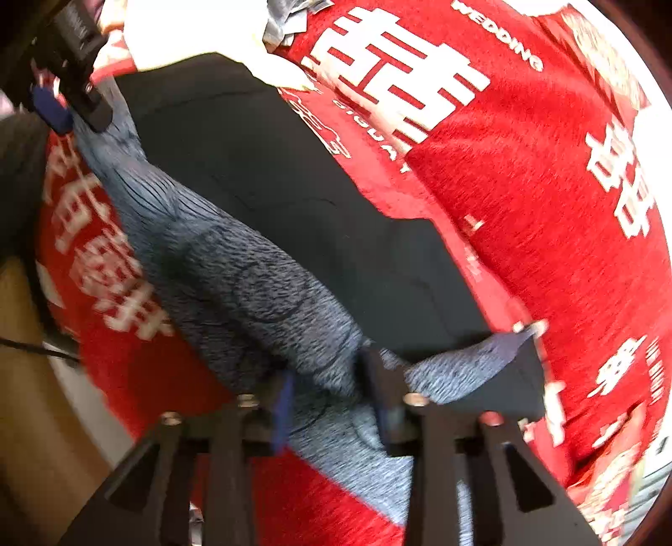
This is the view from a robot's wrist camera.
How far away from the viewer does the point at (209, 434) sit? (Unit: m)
Looks like 0.059 m.

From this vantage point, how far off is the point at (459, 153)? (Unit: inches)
15.1 in.

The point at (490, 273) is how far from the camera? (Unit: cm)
Depth: 42.8 cm.

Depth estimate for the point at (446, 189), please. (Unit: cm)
42.3 cm from the camera.

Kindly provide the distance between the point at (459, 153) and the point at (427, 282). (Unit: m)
It's about 0.347 m.

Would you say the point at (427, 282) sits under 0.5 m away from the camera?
Yes

